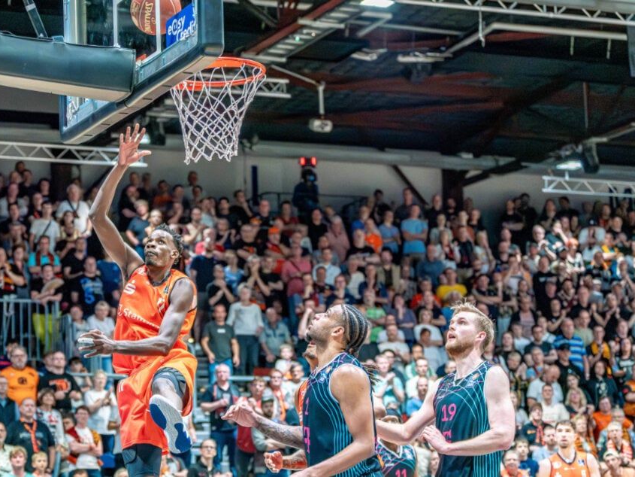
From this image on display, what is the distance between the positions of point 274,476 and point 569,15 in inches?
286

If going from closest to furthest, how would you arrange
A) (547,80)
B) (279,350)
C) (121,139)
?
1. (121,139)
2. (279,350)
3. (547,80)

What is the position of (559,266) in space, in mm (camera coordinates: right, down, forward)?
(4535, 528, 20407)

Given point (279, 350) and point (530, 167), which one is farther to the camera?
point (530, 167)

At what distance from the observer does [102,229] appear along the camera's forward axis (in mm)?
7248

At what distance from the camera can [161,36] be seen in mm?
7089

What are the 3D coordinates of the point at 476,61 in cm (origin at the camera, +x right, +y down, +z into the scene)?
(264, -295, 1814)

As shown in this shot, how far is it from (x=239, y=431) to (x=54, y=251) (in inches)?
171

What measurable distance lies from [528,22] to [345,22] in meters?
3.88

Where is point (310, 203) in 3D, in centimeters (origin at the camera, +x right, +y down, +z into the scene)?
(-12, -64, 1986)

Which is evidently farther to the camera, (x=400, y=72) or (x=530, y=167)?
(x=530, y=167)

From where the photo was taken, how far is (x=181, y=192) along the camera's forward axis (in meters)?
18.0

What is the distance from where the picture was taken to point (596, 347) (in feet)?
61.7

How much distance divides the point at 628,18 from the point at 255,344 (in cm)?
708

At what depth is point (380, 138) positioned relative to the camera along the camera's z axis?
75.5 ft

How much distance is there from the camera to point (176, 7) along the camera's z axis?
7.10 m

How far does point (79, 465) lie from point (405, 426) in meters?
7.83

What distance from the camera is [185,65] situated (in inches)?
262

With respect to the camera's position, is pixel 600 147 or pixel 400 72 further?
pixel 600 147

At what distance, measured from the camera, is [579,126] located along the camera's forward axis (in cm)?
2271

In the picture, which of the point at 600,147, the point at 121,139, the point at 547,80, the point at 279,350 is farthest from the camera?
the point at 600,147

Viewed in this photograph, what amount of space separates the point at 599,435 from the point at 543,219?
19.6ft

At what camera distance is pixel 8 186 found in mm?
17034
